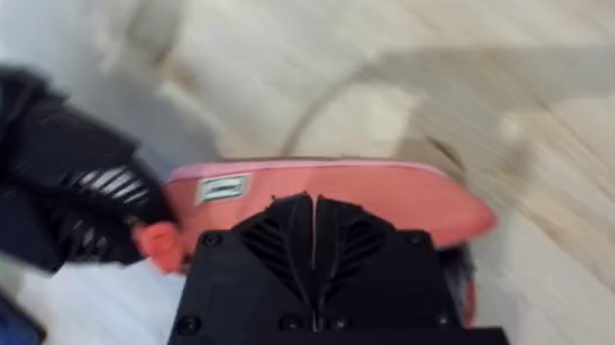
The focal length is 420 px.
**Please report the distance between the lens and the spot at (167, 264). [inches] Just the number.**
8.9

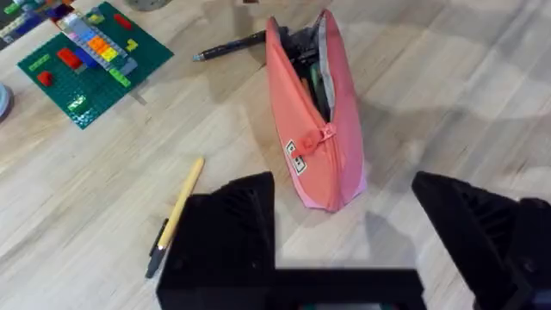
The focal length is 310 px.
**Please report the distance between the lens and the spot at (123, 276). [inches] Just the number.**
13.4

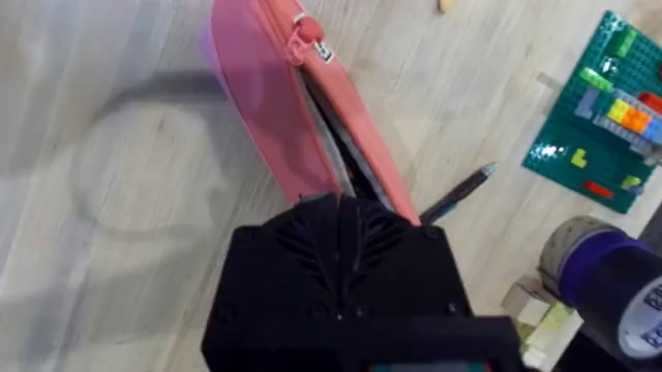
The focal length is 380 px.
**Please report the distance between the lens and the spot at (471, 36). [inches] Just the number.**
13.0

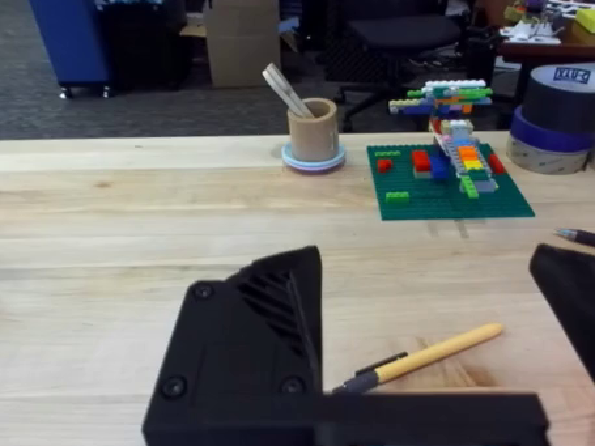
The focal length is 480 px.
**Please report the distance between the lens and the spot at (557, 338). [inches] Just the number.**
14.2

